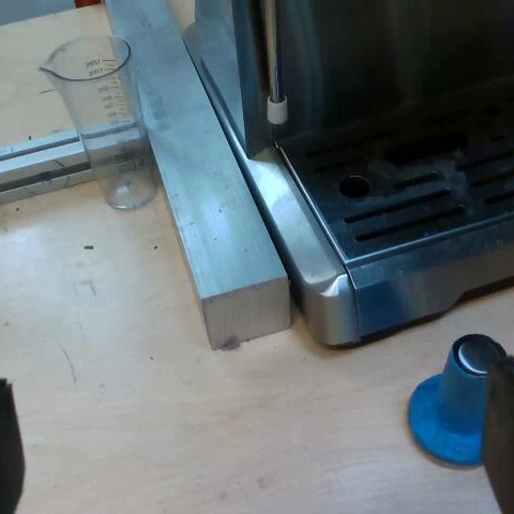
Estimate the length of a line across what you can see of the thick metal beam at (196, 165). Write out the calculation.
Actual size ≈ 5.0 cm
Endpoints: (161, 176), (233, 154)
Apparent size = √((233 - 161)² + (176 - 154)²) = 75 px
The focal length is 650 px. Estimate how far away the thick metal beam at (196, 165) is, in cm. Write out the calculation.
Depth = focal length × actual size / apparent size = 650 × 5.0 / 75 = 43.3 cm
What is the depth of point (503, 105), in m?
0.429
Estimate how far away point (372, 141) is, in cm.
41.8
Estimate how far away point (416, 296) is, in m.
0.365
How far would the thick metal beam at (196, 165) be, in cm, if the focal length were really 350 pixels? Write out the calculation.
Depth = focal length × actual size / apparent size = 350 × 5.0 / 75 = 23.3 cm
